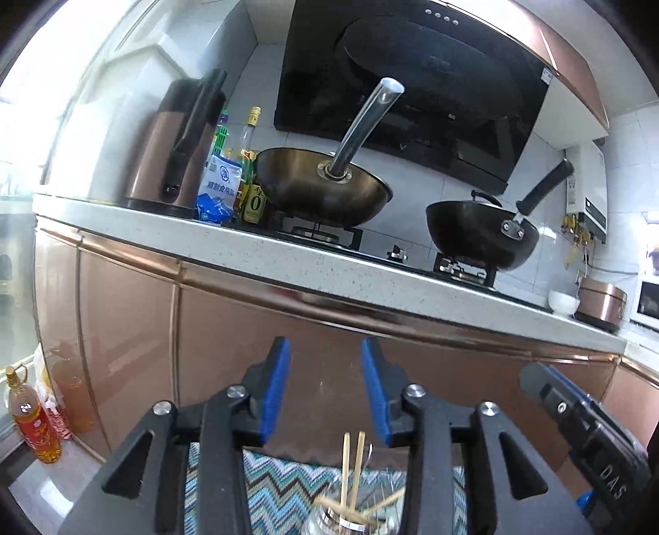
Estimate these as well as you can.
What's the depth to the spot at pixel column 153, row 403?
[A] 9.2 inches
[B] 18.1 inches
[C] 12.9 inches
[C] 12.9 inches
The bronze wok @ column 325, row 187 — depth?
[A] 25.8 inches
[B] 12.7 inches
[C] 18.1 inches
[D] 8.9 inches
[C] 18.1 inches
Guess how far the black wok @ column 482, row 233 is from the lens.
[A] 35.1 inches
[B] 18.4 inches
[B] 18.4 inches
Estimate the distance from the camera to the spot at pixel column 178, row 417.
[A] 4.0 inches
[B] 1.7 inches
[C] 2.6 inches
[C] 2.6 inches
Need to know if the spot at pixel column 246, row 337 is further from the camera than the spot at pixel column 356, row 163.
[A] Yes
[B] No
[B] No
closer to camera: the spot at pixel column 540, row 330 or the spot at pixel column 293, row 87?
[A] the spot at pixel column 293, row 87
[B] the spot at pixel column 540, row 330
[B] the spot at pixel column 540, row 330
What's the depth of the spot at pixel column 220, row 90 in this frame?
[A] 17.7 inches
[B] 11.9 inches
[B] 11.9 inches
